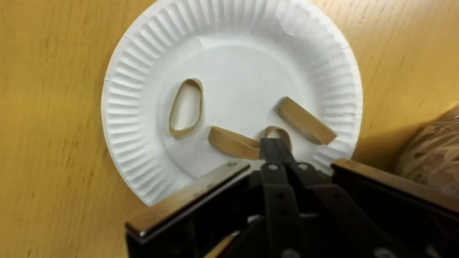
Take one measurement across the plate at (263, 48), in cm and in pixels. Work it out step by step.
True size ≈ 21.9 cm
Edge pixels: (101, 111), (357, 67)
Apparent size = √((357 − 101)² + (111 − 67)²) = 260 px
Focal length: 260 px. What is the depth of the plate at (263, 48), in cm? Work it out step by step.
Distance from the camera = focal length × true size / apparent size = 260 × 21.9 / 260 = 21.9 cm
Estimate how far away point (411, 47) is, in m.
0.227
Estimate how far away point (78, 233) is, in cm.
26.7
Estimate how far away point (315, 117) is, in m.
0.229
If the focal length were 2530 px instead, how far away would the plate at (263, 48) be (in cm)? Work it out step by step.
Distance from the camera = focal length × true size / apparent size = 2530 × 21.9 / 260 = 213.1 cm
